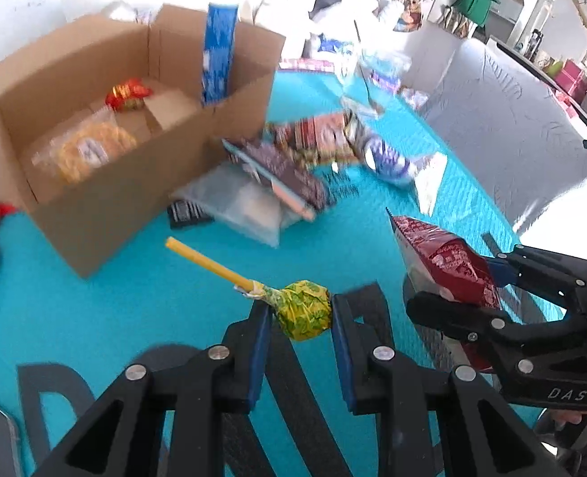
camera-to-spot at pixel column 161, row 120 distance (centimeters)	22.1
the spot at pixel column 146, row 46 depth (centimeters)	27.8
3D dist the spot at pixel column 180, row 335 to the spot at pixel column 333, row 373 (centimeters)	10.6
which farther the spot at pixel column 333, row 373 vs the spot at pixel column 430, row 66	spot at pixel column 430, row 66
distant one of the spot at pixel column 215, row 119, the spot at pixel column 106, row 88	spot at pixel column 106, row 88
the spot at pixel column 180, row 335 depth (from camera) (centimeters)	16.5
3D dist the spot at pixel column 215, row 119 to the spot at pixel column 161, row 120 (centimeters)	7.9
